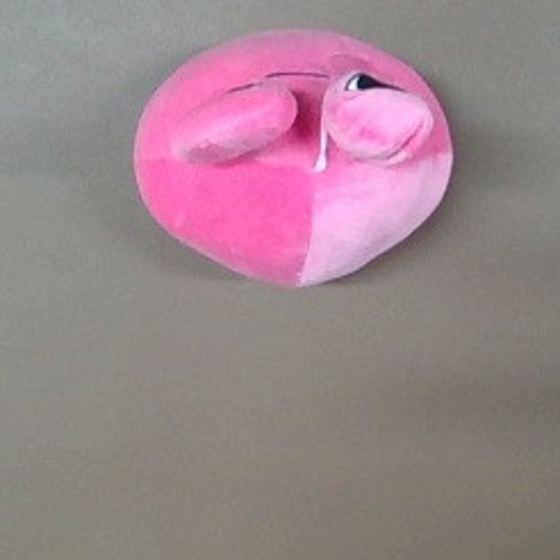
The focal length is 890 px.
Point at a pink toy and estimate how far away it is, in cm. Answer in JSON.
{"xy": [294, 151], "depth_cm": 44.9}
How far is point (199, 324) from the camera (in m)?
0.625
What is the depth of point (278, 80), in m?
0.465
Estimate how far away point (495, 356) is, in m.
0.625
